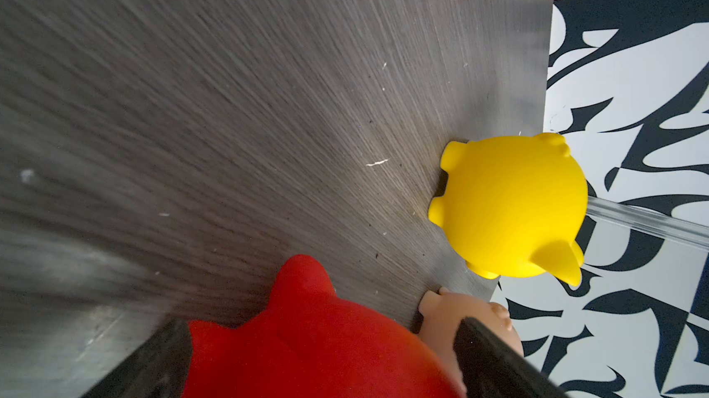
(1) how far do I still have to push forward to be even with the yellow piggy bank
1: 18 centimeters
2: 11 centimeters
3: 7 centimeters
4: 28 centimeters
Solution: 2
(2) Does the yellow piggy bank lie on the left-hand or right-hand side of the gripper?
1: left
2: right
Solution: 2
